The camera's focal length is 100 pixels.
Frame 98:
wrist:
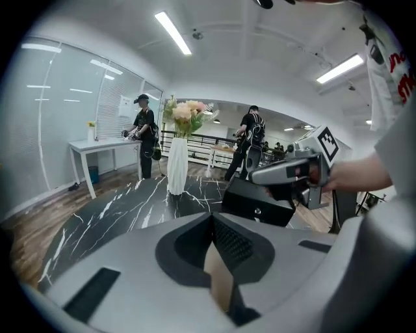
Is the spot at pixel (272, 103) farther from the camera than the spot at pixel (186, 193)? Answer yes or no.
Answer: Yes
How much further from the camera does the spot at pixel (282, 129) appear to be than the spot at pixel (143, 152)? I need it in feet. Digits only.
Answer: 6.6
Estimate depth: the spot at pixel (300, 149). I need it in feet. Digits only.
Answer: 0.5
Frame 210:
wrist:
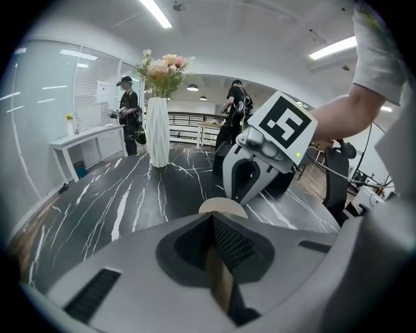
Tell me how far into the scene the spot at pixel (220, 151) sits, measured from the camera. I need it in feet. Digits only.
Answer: 1.0
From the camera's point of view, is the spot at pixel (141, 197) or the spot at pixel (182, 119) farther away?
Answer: spot at pixel (182, 119)
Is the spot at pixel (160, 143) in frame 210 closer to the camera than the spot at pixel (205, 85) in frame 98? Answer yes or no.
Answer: Yes
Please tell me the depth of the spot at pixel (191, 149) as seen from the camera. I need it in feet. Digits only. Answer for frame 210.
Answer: 1.6
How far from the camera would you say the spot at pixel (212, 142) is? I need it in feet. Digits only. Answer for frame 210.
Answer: 10.6
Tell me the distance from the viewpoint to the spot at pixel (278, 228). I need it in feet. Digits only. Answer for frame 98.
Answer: 0.2
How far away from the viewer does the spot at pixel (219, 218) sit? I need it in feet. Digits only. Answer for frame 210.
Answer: 0.3
